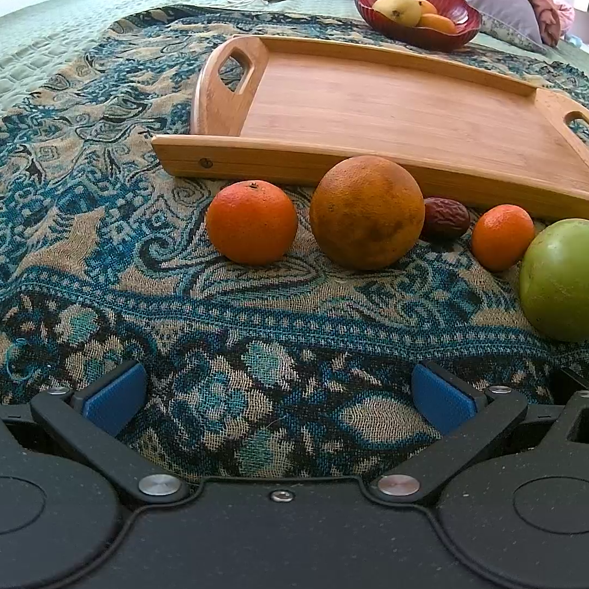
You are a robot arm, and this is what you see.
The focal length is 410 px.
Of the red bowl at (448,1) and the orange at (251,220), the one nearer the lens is the orange.
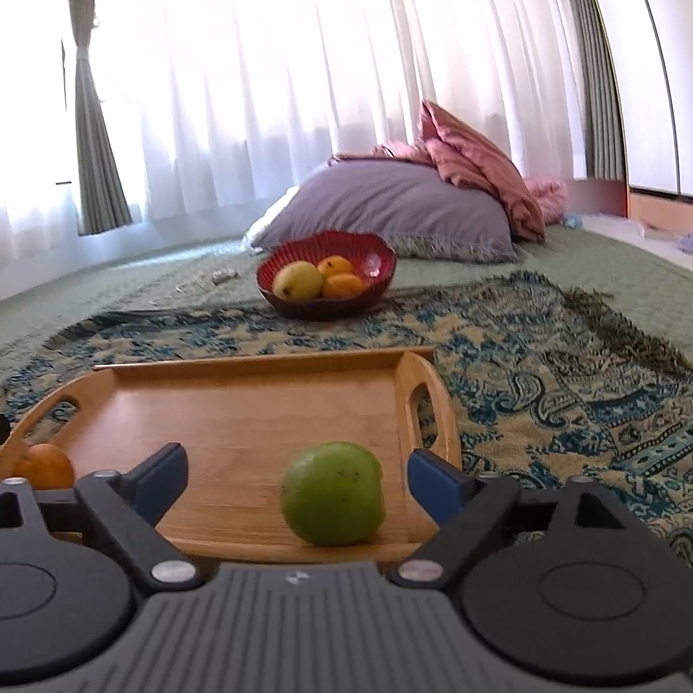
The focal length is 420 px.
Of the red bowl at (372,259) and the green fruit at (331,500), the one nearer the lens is the green fruit.
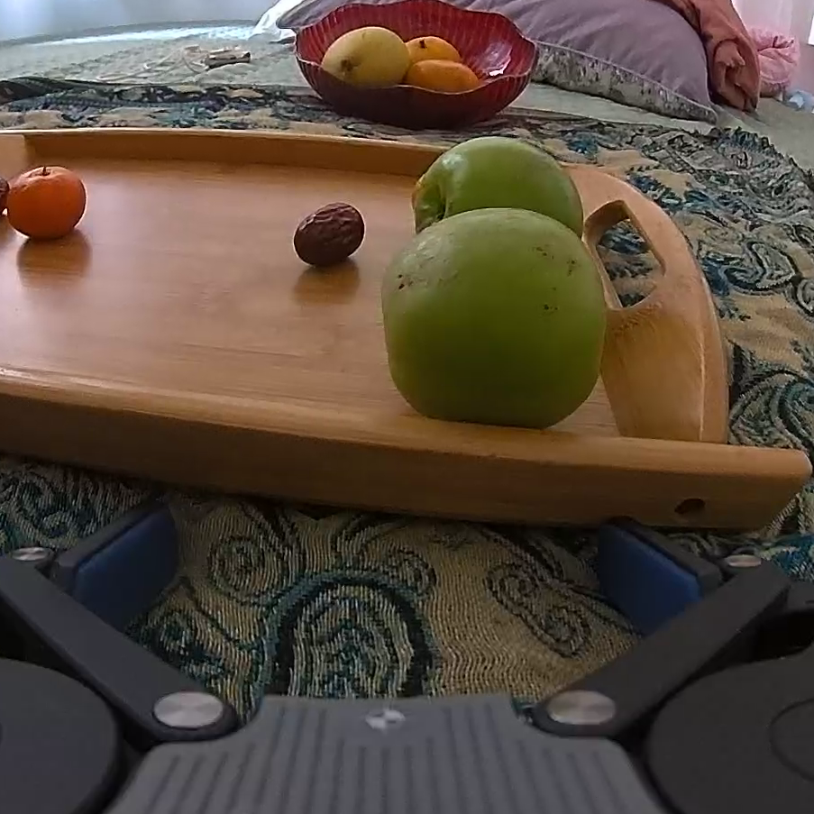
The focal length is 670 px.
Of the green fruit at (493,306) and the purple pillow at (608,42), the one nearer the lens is the green fruit.
